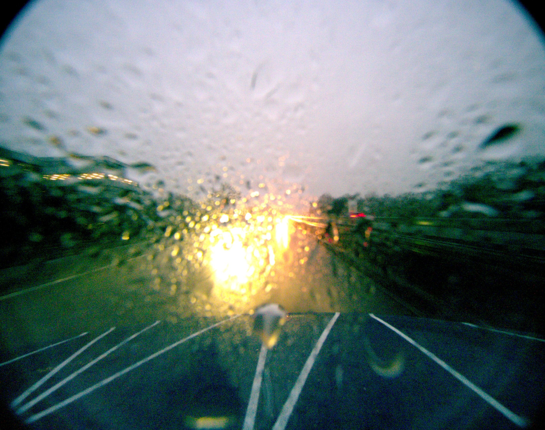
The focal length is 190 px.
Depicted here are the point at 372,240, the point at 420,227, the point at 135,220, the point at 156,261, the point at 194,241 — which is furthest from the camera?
the point at 135,220

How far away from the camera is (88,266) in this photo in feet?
23.3

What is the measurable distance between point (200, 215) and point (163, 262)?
6902cm

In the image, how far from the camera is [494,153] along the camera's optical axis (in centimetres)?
5310

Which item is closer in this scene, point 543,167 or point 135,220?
point 135,220

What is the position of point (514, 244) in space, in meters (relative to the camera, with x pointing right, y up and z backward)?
(3.57, -0.40, -2.84)

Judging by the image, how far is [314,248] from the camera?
941 cm

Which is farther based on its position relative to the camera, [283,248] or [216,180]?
[216,180]

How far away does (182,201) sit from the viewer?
5734 cm

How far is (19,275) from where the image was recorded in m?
6.08

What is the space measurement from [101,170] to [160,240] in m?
55.5

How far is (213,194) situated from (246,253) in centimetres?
3665

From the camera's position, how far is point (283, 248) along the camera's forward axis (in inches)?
369

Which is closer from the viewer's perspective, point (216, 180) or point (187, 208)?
point (216, 180)

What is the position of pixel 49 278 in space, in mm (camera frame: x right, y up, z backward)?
(-6600, -1818, -5648)

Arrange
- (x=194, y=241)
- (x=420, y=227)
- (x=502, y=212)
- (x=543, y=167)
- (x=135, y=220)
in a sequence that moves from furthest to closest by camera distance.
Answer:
(x=543, y=167) > (x=135, y=220) > (x=502, y=212) > (x=194, y=241) > (x=420, y=227)

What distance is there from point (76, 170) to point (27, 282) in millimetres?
66624

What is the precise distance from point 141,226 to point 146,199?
28.8ft

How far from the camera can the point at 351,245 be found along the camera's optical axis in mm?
9181

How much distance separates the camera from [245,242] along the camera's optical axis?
12.0m

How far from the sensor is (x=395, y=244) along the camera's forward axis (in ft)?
17.6

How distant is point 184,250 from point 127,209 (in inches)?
1297

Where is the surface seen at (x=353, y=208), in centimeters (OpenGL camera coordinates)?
(2158, 224, -5175)
